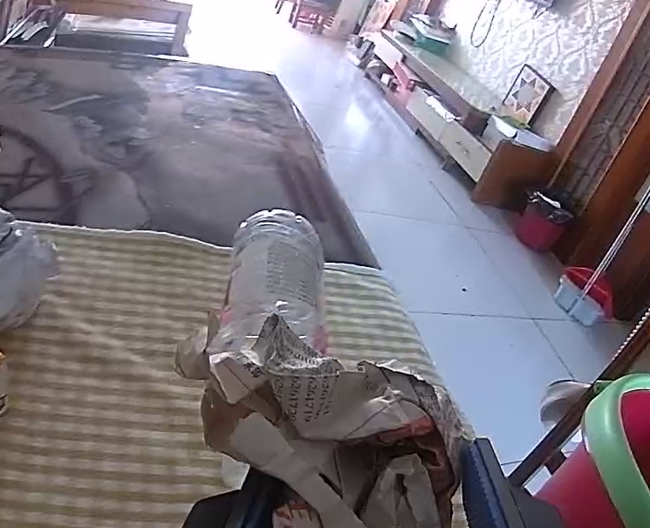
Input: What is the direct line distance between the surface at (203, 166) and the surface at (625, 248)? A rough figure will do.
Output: Roughly 2.2 metres
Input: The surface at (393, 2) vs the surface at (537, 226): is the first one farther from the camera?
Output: Yes
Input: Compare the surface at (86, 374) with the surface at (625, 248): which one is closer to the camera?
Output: The surface at (86, 374)
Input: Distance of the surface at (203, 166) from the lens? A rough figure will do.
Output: Roughly 0.5 metres
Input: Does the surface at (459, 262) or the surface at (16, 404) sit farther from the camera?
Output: The surface at (459, 262)
